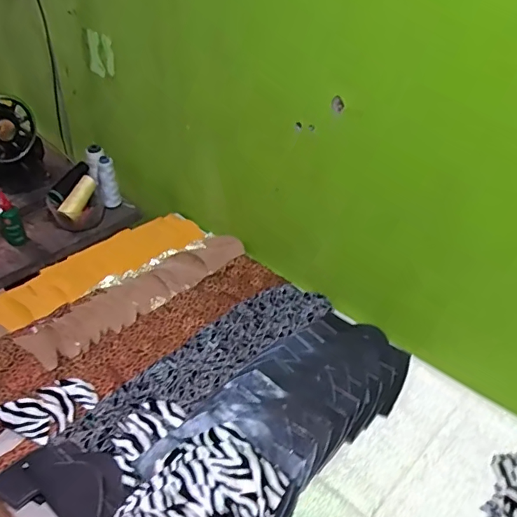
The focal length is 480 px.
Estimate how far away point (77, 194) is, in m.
1.027
